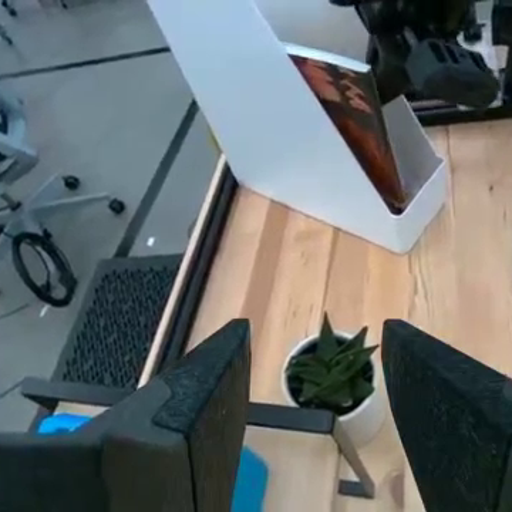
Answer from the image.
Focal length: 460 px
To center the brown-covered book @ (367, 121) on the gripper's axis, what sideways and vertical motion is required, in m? Right 0.063 metres, up 0.033 metres
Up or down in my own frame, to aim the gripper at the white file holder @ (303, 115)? Up
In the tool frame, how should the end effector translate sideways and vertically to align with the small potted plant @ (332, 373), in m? Right 0.029 metres, down 0.140 metres
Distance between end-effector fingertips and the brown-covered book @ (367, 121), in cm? 31.1 centimetres
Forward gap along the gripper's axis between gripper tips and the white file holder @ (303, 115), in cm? 33.2 centimetres
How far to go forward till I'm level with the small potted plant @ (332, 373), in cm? 19.6 centimetres
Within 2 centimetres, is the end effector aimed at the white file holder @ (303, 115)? No
